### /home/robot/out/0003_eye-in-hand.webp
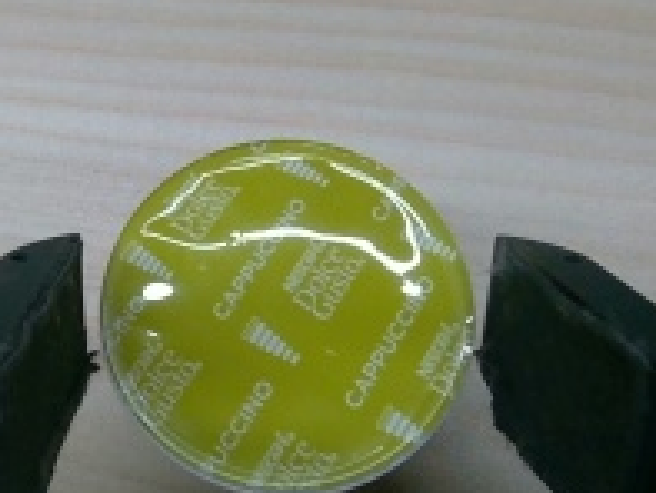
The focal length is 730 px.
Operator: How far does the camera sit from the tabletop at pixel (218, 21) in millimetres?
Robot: Around 166 millimeters.
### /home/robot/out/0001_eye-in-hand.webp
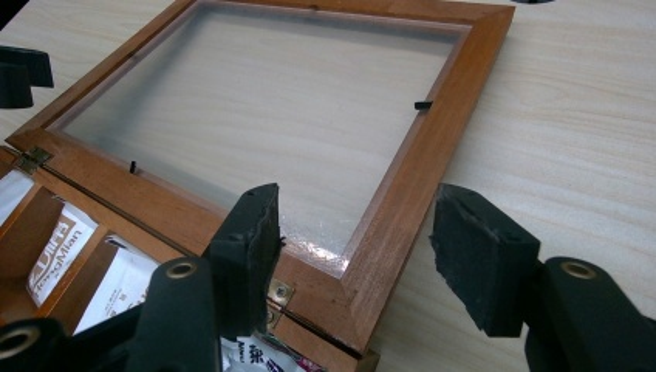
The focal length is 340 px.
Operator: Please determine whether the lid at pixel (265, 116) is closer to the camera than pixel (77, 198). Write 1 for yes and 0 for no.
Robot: 0
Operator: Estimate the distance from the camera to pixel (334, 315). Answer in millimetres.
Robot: Around 111 millimeters.
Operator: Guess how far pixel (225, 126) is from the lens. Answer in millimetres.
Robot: Around 230 millimeters.
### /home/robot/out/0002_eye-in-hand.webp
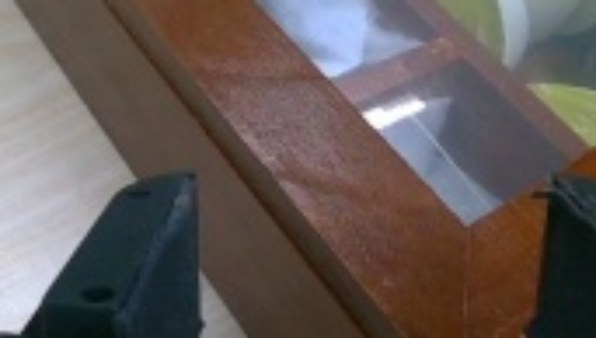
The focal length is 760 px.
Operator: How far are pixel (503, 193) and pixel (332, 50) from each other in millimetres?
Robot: Around 49 millimeters.
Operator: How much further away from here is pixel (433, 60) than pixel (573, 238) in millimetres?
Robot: Around 82 millimeters.
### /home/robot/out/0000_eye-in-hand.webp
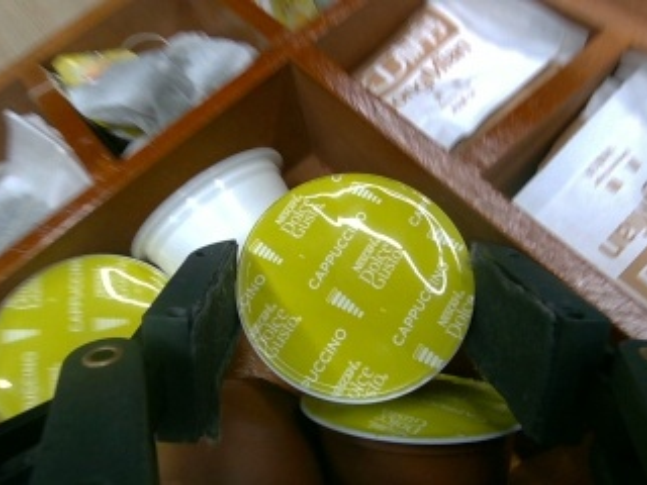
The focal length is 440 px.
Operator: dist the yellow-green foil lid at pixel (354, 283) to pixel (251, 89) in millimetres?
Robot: Around 70 millimeters.
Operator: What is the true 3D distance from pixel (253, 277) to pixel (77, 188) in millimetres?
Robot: Around 76 millimeters.
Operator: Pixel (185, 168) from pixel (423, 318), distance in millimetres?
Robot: Around 81 millimeters.
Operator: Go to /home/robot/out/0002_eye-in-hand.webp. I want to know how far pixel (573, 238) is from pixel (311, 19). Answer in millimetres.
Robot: Around 97 millimeters.
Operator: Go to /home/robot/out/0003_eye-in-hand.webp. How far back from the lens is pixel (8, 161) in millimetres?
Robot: Around 148 millimeters.
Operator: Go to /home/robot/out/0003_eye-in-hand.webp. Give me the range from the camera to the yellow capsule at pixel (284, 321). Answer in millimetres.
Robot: Around 84 millimeters.
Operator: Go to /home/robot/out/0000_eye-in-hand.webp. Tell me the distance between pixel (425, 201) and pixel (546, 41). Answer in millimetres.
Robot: Around 77 millimeters.
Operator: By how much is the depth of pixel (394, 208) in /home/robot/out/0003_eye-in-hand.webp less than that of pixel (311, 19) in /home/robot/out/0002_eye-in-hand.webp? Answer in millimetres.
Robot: 82 millimeters.
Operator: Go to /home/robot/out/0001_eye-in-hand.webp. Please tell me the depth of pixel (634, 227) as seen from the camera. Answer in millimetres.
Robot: Around 140 millimeters.
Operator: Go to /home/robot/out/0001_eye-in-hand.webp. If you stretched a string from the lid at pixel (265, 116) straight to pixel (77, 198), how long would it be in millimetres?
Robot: Around 114 millimeters.
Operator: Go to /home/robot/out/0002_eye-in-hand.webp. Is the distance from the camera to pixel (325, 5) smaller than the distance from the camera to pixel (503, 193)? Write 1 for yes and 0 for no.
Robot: 0
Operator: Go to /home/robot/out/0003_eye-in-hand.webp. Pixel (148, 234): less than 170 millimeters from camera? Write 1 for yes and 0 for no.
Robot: 1
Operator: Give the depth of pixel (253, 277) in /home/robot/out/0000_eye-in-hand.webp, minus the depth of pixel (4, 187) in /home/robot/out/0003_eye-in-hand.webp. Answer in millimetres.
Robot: -60 millimeters.
